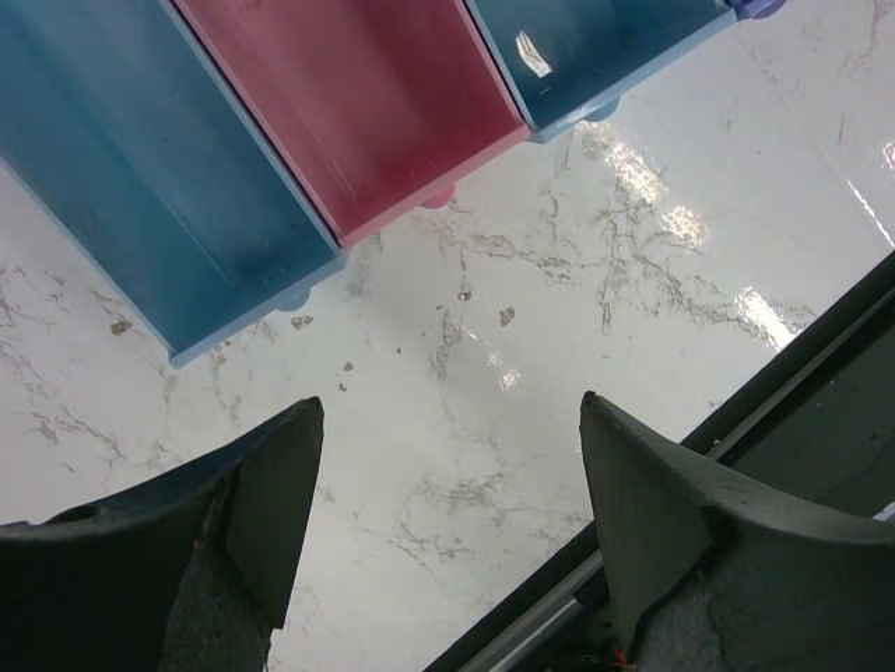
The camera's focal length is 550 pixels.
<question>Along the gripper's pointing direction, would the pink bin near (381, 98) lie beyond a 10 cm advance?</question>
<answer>Yes</answer>
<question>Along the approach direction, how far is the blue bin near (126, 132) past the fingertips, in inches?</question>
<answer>5.3</answer>
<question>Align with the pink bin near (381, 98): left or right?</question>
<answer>left</answer>
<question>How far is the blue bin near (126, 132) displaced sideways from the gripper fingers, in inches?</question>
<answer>left 5.4</answer>
